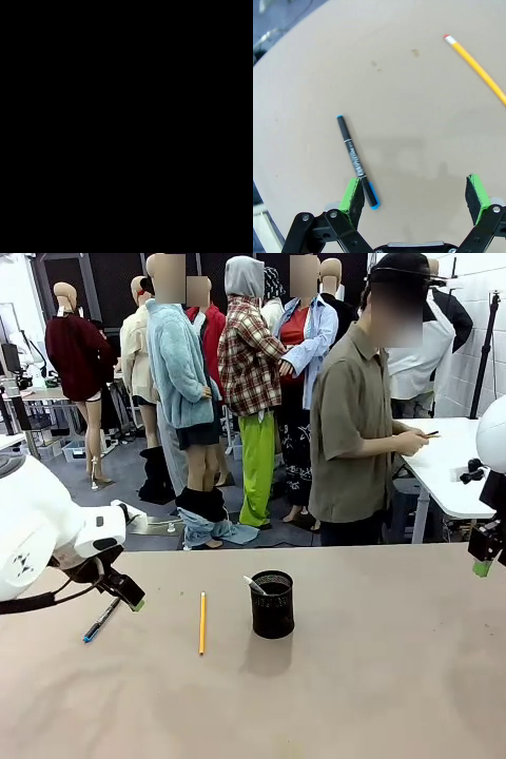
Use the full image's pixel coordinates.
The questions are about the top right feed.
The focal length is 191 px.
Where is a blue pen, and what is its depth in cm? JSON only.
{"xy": [354, 160], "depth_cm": 23.6}
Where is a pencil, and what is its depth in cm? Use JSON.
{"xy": [491, 85], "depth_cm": 22.5}
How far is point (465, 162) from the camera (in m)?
0.230
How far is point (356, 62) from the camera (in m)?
0.251
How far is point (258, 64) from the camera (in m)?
0.275
